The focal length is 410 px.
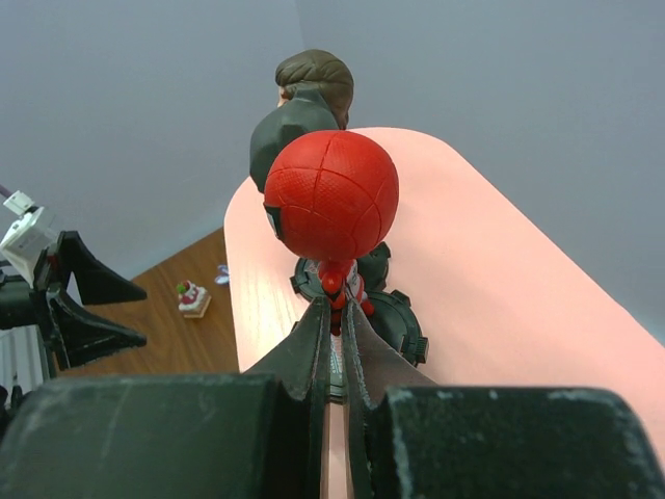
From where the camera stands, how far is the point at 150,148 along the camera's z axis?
0.789 metres

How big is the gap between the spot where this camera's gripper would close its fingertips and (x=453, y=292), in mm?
85

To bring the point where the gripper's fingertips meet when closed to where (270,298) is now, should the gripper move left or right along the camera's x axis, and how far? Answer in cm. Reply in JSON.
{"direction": "left", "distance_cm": 3.9}

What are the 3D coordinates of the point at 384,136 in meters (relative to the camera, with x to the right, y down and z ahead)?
(0.036, -0.098, 0.336)

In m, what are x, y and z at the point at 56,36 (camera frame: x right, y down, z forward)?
(-0.443, -0.341, 0.630)

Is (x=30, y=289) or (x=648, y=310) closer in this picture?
(x=30, y=289)

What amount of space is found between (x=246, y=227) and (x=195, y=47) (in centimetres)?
62.4

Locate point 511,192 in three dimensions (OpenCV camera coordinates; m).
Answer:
(0.258, -0.095, 0.615)

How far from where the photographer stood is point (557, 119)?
1.618 feet

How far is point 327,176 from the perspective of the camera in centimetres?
10.5

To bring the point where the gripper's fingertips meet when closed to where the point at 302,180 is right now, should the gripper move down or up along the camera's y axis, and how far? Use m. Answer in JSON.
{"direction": "up", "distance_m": 0.038}

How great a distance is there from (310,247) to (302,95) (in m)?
0.096

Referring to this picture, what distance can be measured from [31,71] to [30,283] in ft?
1.395

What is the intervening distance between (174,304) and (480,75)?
64.6 centimetres

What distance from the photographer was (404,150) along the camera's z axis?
316 millimetres

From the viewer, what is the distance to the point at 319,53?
0.236m

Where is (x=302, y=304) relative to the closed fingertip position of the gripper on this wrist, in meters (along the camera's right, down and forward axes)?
(-0.019, 0.009, 0.076)

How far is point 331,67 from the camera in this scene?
0.761 ft

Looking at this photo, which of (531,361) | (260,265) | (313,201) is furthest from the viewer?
(260,265)

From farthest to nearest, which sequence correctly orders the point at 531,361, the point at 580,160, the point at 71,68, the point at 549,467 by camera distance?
the point at 71,68 → the point at 580,160 → the point at 531,361 → the point at 549,467

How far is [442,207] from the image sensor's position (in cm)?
25.9

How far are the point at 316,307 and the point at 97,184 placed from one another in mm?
795

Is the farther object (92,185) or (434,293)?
(92,185)

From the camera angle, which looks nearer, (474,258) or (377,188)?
(377,188)

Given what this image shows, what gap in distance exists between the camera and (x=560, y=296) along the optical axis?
7.75 inches

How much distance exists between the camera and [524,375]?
0.173 m

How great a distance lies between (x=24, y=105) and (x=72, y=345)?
45.8 centimetres
